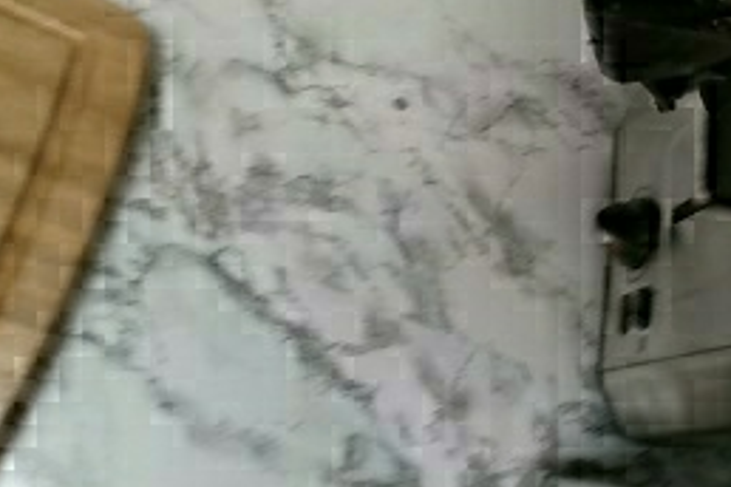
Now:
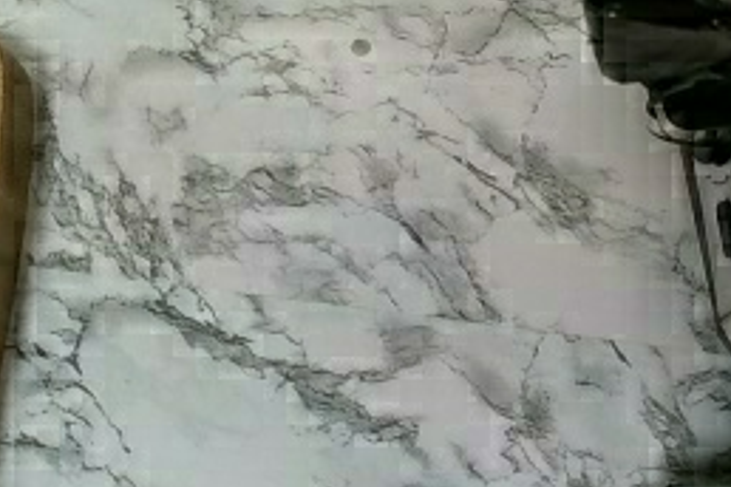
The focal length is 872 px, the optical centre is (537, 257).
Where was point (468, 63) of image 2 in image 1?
[473, 137]
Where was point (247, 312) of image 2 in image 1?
[273, 281]
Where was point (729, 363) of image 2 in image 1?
[598, 399]
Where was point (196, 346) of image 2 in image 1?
[231, 296]
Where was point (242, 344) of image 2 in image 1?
[264, 302]
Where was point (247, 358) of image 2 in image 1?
[266, 314]
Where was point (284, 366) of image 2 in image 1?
[290, 327]
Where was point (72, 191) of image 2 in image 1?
[163, 156]
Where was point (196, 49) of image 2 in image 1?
[279, 72]
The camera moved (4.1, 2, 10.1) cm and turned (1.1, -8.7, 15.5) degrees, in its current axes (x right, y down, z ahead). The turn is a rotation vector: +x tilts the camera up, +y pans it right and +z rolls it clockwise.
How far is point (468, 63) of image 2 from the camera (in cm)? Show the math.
Match in image 1: (473, 137)
Lens distortion: small
With the camera's turn undone = (473, 137) rotated by (-1.1, 8.7, -15.5) degrees = (577, 158)
Disparity in x = 577 - 468 = 109 px
Pixels from centre = 577 - 537 = 40 px
Depth = (focal length * move right - pixels from centre * move ahead) / disparity = (872 * 4.1 - 40 * 10.1) / 109 = (3575.2 - 404) / 109 = 3171.2 / 109 = 29.1 cm
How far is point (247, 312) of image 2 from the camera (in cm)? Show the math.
Match in image 1: (273, 281)
Lens distortion: small
With the camera's turn undone = (273, 281) rotated by (-1.1, 8.7, -15.5) degrees = (428, 347)
Disparity in x = 428 - 247 = 181 px
Pixels from centre = 428 - 537 = -109 px
Depth = (focal length * move right - pixels from centre * move ahead) / disparity = (872 * 4.1 - (-109) * 10.1) / 181 = (3575.2 - (-1100.9)) / 181 = 4676.1 / 181 = 25.8 cm
